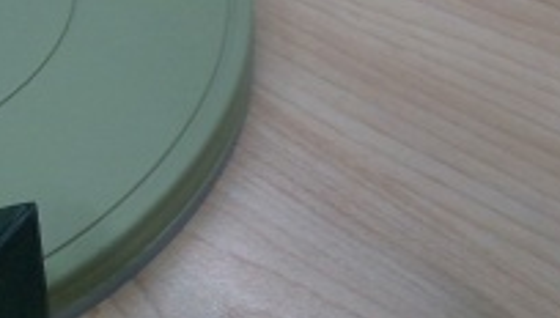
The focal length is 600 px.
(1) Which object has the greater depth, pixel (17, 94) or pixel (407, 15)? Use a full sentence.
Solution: For pixel (17, 94) versus pixel (407, 15), the deeper object is pixel (407, 15).
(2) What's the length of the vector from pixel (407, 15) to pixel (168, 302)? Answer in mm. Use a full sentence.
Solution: distance from pixel (407, 15) to pixel (168, 302) is roughly 96 mm
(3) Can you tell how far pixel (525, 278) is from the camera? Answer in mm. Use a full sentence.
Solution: From the lens, pixel (525, 278) is about 120 mm away.
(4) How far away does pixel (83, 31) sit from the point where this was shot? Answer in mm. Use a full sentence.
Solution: The distance between the lens and pixel (83, 31) is 131 mm.
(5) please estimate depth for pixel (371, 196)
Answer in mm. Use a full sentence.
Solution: Along the camera's viewing axis, pixel (371, 196) is 128 mm out.
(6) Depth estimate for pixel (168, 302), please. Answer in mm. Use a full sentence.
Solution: In this image, the depth of pixel (168, 302) is roughly 113 mm.
